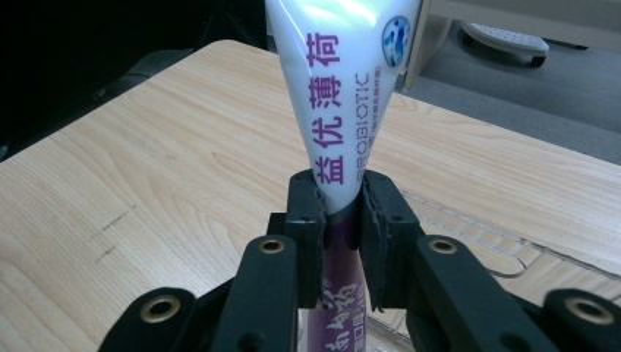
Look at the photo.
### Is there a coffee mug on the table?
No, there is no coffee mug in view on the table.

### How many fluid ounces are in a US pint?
16 fluid ounces

### How far back from the lens is the white toothpaste tube @ (340, 94)? [centimeters] Round it. Digits only.
8

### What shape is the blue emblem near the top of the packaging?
Oval or roundish

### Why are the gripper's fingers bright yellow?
The gripper's fingers are actually black, not yellow.

### Between the white toothpaste tube @ (340, 94) and point (569, 123), what's the distance? [centimeters] Round it. Digits only.
151

